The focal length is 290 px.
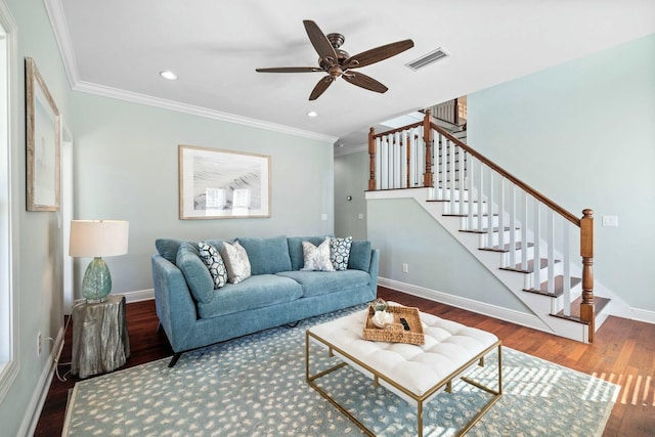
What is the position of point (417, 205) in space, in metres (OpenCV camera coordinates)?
(1.21, -0.18, 3.88)

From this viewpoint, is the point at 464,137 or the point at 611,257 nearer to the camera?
the point at 611,257

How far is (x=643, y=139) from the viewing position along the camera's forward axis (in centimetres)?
296

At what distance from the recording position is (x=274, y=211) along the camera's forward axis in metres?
4.77

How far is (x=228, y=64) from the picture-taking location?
9.16 feet

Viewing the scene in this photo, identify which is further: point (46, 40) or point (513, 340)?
point (513, 340)

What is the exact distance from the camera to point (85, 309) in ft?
6.51

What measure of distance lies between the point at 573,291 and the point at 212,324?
363 centimetres

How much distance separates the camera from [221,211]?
13.7ft

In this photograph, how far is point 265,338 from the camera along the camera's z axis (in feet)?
8.43

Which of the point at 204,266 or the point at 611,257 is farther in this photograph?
the point at 611,257

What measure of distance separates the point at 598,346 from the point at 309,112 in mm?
4017

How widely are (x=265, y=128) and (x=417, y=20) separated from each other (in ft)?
9.81

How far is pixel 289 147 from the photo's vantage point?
4.94m

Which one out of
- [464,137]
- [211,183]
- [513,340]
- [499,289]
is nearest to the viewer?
[513,340]

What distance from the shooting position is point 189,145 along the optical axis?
392cm

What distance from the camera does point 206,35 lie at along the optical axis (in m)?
2.33

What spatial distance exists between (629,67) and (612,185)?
4.10 feet

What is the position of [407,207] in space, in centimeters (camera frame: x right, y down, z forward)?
(112, -16, 399)

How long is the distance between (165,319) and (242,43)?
2.35 meters

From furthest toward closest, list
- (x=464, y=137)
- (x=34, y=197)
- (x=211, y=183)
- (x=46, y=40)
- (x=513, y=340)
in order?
(x=464, y=137) → (x=211, y=183) → (x=513, y=340) → (x=46, y=40) → (x=34, y=197)

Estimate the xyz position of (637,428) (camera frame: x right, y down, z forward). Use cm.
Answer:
(165, 112, 152)

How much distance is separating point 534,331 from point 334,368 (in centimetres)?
208
